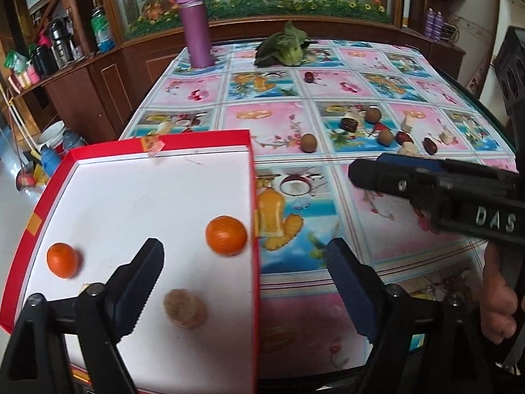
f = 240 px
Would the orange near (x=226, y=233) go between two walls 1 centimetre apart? no
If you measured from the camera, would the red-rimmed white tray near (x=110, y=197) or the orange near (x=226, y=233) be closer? orange
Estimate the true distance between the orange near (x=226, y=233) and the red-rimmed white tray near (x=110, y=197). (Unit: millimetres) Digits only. 155
